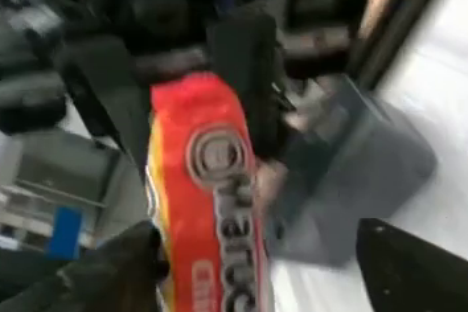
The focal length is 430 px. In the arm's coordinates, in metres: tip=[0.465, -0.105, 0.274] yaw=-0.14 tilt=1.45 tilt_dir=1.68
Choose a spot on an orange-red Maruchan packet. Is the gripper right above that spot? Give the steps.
Orange-red Maruchan packet: pixel (217, 304)
Going straight down, the gripper lands at: (255, 235)
Gap right in the picture ≈ -0.011 m
Gap up in the picture ≈ -0.017 m
Picture right, in the arm's axes = (cos(yaw), sin(yaw)) = (cos(-0.14), sin(-0.14)) = (0.990, -0.140)
Picture up, in the arm's axes = (-sin(yaw), cos(yaw)) = (0.140, 0.990)
Move = gap right × picture right + gap up × picture up = -0.011 × (0.990, -0.140) + (-0.017) × (0.140, 0.990) = (-0.013, -0.015) m
New position = tip + move = (0.465, -0.105) + (-0.013, -0.015) = (0.452, -0.120) m
Distance to move = √((-0.013)² + (-0.015)²) = 0.01985 m
Lined up (within 0.02 m)? 0.01985 < 0.02, so yes
